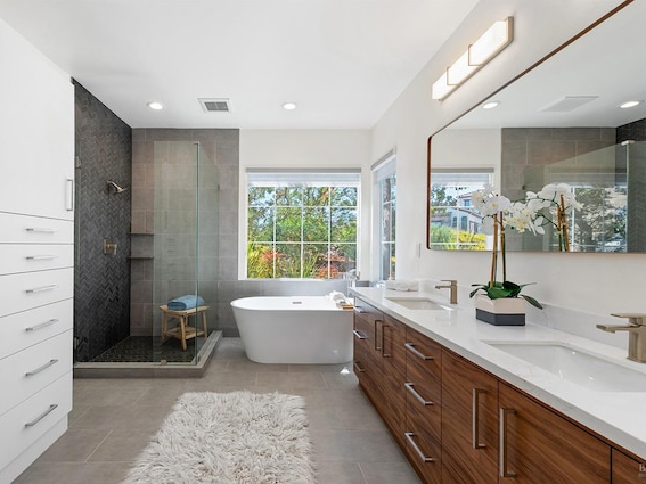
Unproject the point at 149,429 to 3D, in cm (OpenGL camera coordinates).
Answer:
(-106, -115, -218)

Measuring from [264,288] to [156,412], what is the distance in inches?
80.6

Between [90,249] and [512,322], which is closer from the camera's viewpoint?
[512,322]

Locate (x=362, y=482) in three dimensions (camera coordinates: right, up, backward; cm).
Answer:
(19, -115, -173)

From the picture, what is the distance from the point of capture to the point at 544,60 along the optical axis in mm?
1562

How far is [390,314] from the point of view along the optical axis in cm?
202

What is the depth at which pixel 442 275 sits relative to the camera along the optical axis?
2.55 metres

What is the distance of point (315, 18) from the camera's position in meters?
2.24

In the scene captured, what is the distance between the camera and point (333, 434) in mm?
2168

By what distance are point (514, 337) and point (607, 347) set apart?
0.28m

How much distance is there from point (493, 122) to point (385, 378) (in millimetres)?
1546

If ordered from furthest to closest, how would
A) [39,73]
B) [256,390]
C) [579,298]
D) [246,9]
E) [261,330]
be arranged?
[261,330] > [256,390] > [246,9] > [39,73] > [579,298]

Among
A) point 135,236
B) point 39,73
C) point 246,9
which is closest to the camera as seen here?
point 39,73

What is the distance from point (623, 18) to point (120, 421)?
124 inches

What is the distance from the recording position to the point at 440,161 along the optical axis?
2495 mm

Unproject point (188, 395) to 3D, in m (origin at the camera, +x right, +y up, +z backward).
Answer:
(-0.99, -1.13, -2.62)

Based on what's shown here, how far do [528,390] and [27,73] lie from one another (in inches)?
94.0

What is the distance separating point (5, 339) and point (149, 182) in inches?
121

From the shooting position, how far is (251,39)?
2.45 metres

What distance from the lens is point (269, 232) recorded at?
4.49 metres

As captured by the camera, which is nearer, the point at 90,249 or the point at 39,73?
the point at 39,73

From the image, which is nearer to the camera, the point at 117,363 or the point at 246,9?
the point at 246,9

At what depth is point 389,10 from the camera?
2153 millimetres
